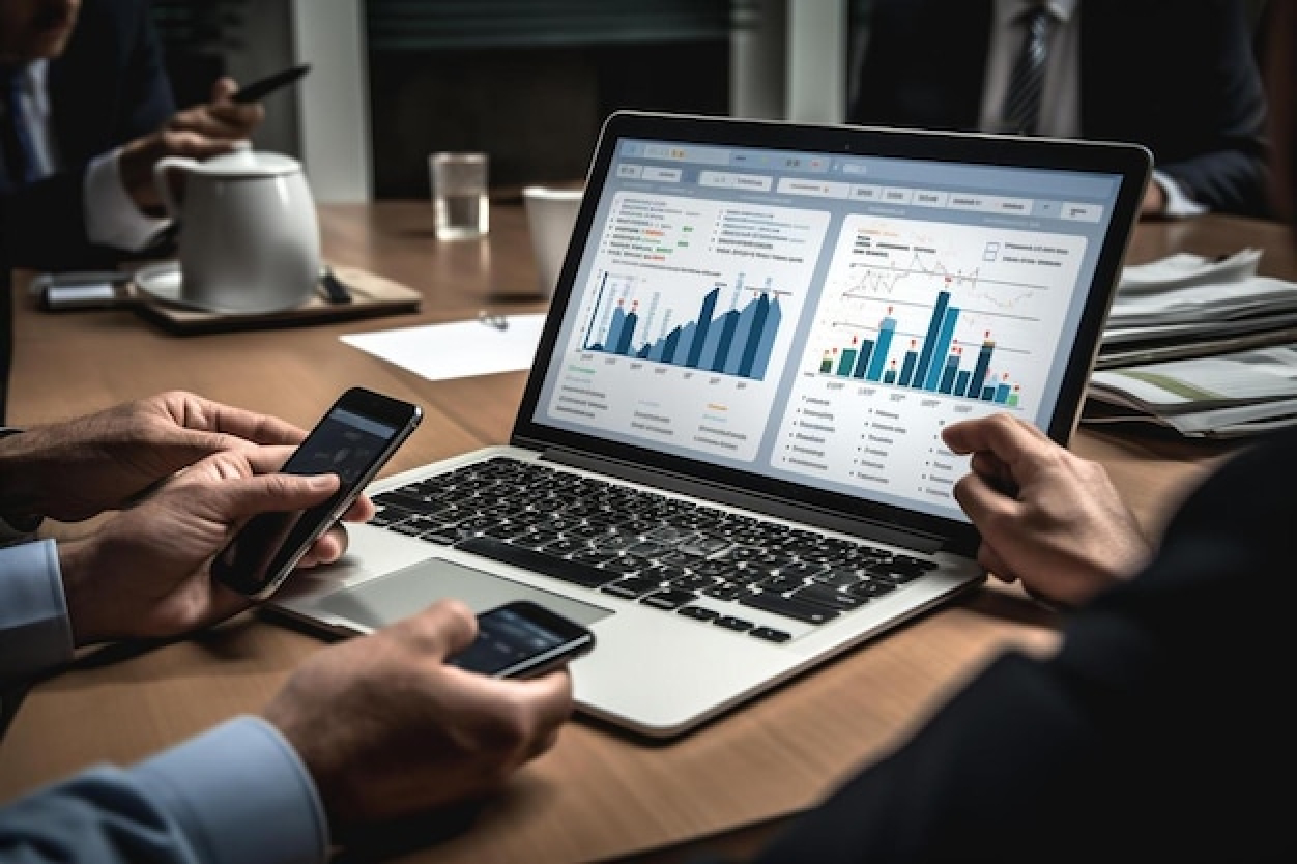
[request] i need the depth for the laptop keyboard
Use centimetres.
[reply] 103.3
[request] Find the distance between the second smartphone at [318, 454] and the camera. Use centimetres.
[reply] 102.5
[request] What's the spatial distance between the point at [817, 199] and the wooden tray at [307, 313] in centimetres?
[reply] 50.2
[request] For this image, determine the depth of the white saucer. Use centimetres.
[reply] 156.1
